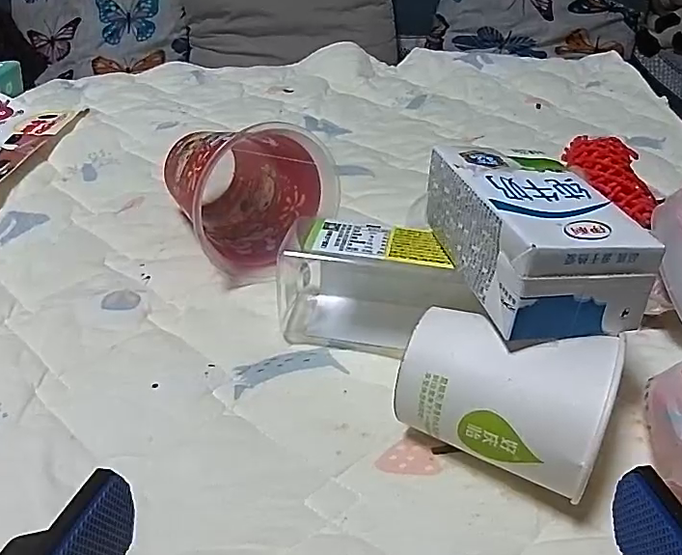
farther target (the blue-white milk carton near (539, 239), the surface at (281, 71)): The surface at (281, 71)
farther target (the red plastic cup near (250, 196), the quilted table cover near (100, 403)): The red plastic cup
farther target (the white paper cup near (510, 399), the surface at (217, 18)): The surface at (217, 18)
